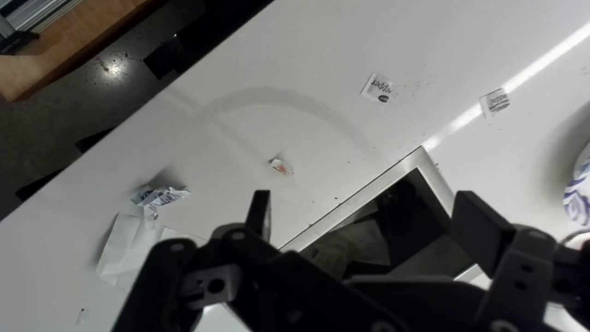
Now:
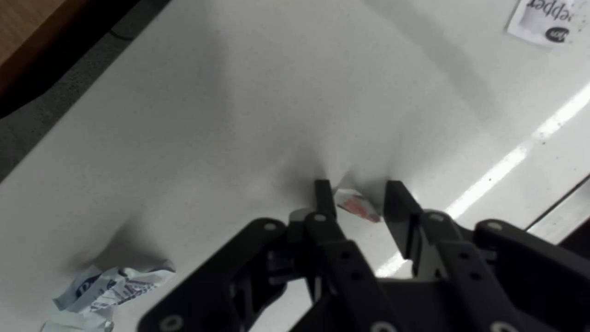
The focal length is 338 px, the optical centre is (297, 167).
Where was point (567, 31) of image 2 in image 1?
[387, 97]
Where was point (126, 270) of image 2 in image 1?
[169, 188]
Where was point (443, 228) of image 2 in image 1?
on the gripper
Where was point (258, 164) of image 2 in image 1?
[237, 144]
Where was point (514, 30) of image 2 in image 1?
[364, 94]
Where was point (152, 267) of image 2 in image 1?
[179, 189]
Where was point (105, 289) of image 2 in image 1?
[157, 196]
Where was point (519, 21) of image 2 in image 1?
[367, 90]
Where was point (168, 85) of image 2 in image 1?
[196, 101]
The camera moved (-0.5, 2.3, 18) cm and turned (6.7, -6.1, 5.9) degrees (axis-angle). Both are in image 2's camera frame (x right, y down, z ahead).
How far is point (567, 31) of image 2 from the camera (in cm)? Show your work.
Same point in image 1: (387, 97)
Lens distortion: small
Corrected for the turn = (387, 97) rotated by (-6.7, 6.1, -5.9) degrees = (419, 125)
Shift in x = 419 - 567 = -148 px
Pixels from centre = 419 - 297 = 122 px
Depth = (focal length * move right - pixels from centre * move ahead) / shift = (338 * (-0.5) - 122 * 18) / (-148) = (-169 - 2196) / (-148) = -2365 / (-148) = 16.0 cm
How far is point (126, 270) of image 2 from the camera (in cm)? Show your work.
Same point in image 1: (169, 188)
Lens distortion: small
Corrected for the turn = (169, 188) rotated by (-6.7, 6.1, -5.9) degrees = (212, 238)
Shift in x = 212 - 126 = 86 px
Pixels from centre = 212 - 297 = -85 px
Depth = (focal length * move right - pixels from centre * move ahead) / shift = (338 * (-0.5) - (-85) * 18) / 86 = (-169 - (-1530)) / 86 = 1361 / 86 = 15.8 cm
